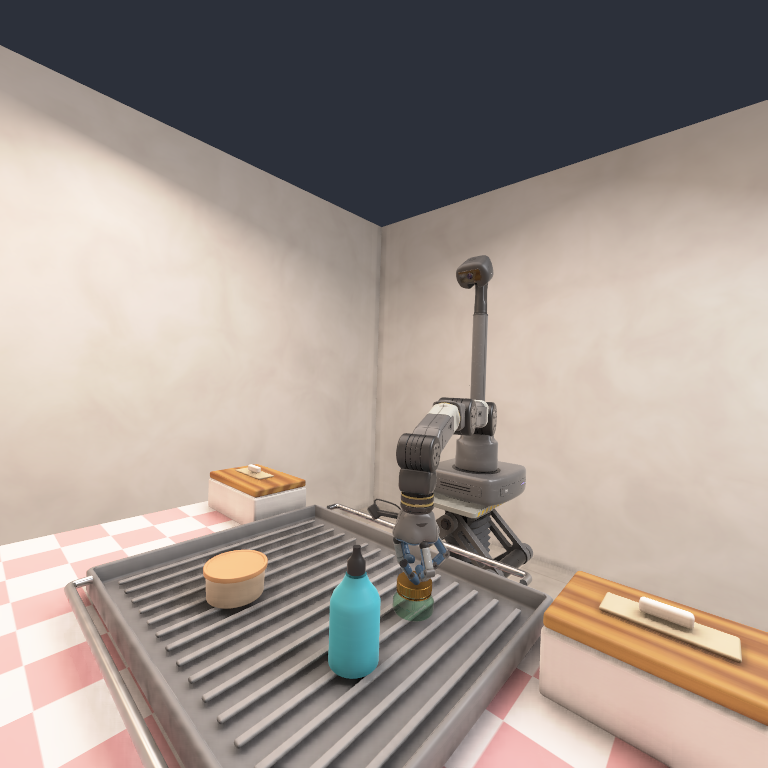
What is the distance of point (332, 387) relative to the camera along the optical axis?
10.314 ft

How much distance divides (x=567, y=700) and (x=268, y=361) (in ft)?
8.21

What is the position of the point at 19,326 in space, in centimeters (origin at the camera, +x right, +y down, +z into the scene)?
(-167.4, -26.4, 173.6)

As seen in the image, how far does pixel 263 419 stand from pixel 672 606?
8.198ft

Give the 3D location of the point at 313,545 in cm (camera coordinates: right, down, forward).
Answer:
(-17.8, 40.7, 95.3)

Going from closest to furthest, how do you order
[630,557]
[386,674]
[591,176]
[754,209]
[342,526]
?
[386,674], [342,526], [754,209], [630,557], [591,176]

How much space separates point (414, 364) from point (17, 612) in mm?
2796

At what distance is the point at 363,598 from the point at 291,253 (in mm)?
2680

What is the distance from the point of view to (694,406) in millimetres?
2011

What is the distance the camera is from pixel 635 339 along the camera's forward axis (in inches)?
86.22

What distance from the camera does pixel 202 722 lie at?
47.2cm

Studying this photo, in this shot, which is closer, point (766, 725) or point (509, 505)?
point (766, 725)

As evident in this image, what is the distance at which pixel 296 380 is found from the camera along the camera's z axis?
287.6 cm

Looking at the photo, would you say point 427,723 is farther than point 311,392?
No

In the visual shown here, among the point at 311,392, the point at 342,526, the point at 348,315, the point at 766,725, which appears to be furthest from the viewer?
the point at 348,315

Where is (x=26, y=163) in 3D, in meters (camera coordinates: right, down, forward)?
(-1.642, -1.013, 1.737)

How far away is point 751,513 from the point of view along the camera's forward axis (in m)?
1.86

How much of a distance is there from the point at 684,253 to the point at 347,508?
7.339 ft

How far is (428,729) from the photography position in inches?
18.57

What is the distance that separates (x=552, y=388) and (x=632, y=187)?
1.26 m

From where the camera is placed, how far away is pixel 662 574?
82.43 inches

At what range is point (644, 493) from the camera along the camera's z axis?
7.063 feet

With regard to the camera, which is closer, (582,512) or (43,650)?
(43,650)
